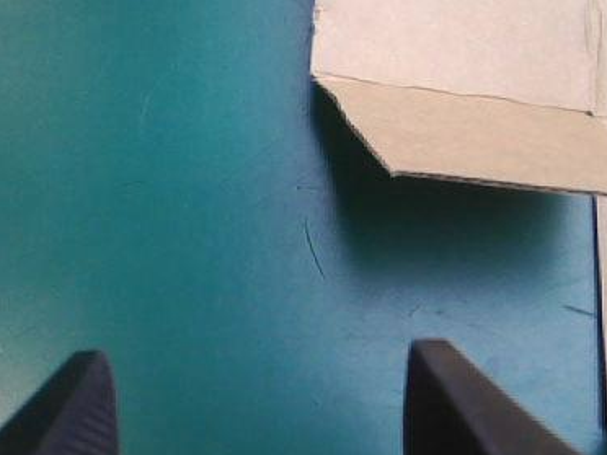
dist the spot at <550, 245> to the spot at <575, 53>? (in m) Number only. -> 0.070
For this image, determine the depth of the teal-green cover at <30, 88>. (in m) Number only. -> 0.289
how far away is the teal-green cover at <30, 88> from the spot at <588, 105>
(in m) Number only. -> 0.197
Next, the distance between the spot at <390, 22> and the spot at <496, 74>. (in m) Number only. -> 0.042
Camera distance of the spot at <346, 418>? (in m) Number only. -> 0.260
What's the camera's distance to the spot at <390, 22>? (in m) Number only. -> 0.291
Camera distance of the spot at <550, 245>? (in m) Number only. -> 0.271
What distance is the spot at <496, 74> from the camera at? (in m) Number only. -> 0.285
